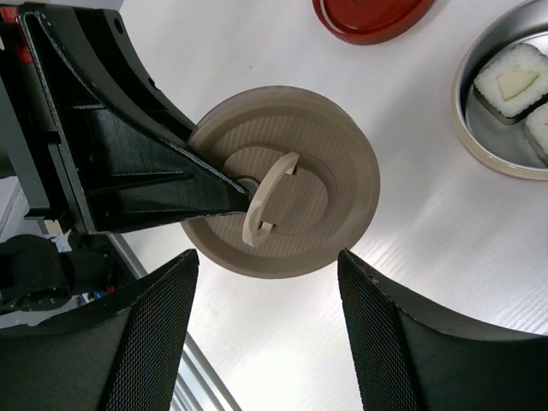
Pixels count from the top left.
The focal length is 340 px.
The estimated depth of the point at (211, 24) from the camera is 40.4 cm.
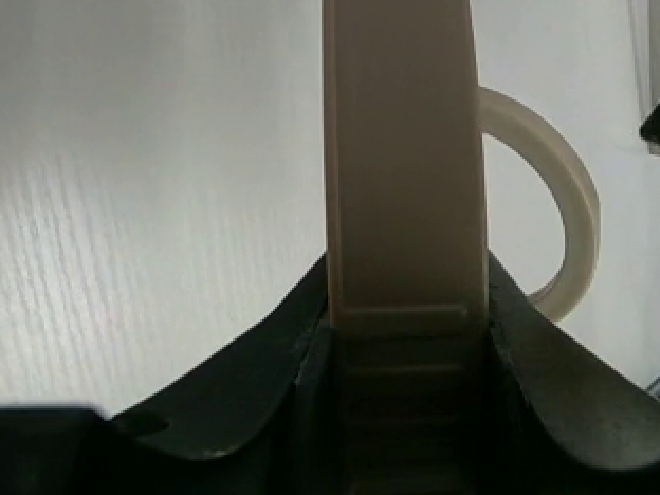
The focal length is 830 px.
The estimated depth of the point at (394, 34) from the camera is 10.3 cm.
